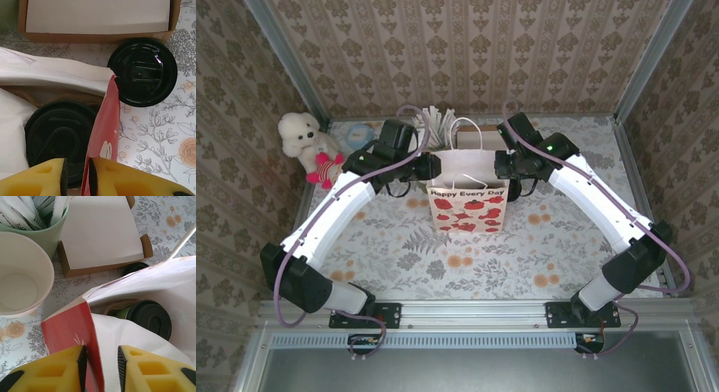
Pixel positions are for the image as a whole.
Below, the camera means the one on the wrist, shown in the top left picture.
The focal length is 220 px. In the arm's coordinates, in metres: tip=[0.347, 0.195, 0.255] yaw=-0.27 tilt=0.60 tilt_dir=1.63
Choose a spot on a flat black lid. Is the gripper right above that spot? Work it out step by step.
Flat black lid: at (142, 71)
Spot straight below the gripper: (112, 127)
Offset right in the picture ≈ 0.045 m
Offset up in the picture ≈ 0.076 m
Picture right, in the arm's axes = (cos(yaw), sin(yaw)) = (cos(-0.27), sin(-0.27)) = (0.964, -0.267)
Picture up, in the arm's axes = (-sin(yaw), cos(yaw)) = (0.267, 0.964)
Move = offset right × picture right + offset up × picture up = 0.045 × (0.964, -0.267) + 0.076 × (0.267, 0.964) = (0.064, 0.061) m
New position = tip + move = (0.347, 0.195) + (0.064, 0.061) = (0.411, 0.256) m
Distance to move = √(0.064² + 0.061²) = 0.088 m
Lined up (within 0.02 m)? 0.088 ≥ 0.02, so no
